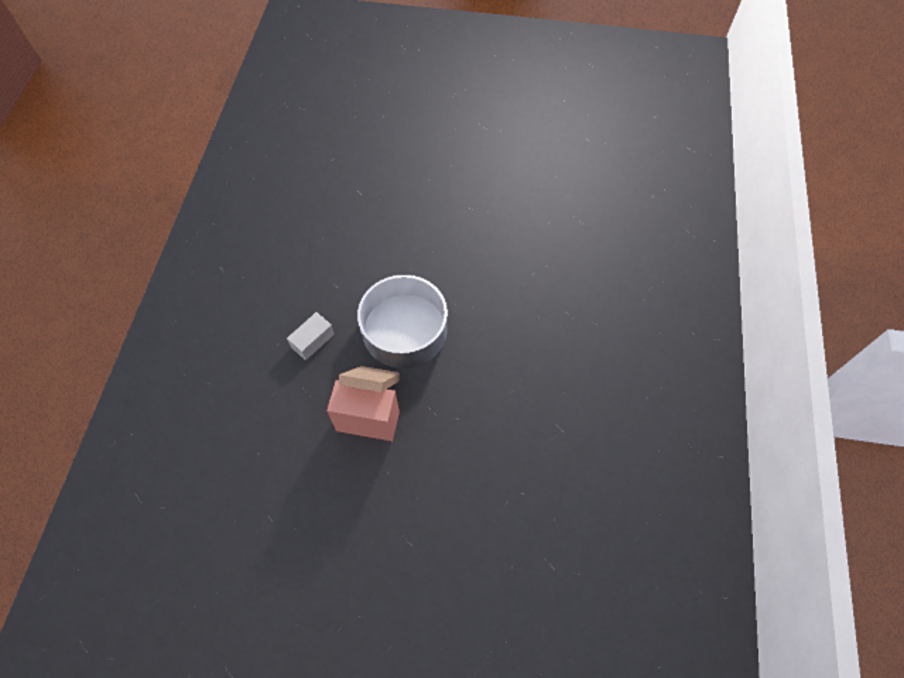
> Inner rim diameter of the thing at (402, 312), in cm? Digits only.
12.3
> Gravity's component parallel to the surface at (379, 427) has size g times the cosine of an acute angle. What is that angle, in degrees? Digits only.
1
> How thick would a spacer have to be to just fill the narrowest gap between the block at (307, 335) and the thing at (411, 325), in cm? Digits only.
4.2
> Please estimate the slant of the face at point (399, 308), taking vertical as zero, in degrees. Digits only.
90
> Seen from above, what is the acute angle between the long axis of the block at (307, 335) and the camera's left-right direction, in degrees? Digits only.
48
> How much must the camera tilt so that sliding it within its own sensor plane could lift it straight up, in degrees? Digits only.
63
